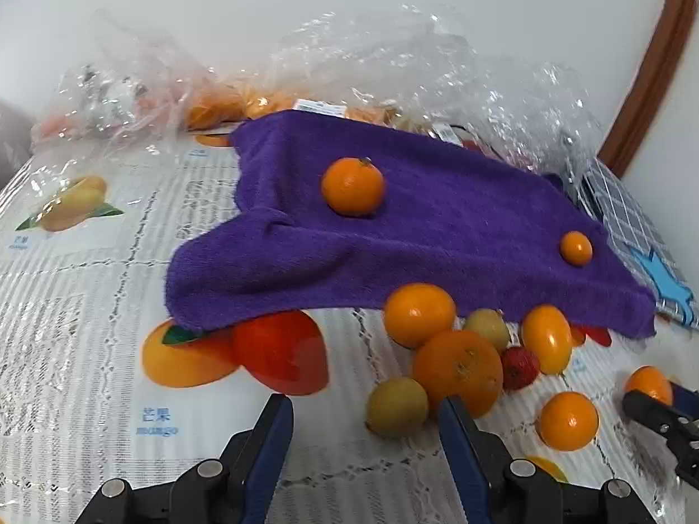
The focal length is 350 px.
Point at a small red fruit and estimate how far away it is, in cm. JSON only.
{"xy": [519, 368], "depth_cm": 16.1}
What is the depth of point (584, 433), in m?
0.14
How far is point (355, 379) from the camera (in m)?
0.15
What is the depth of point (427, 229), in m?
0.25
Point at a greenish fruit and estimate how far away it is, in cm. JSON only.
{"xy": [396, 406], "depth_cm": 12.4}
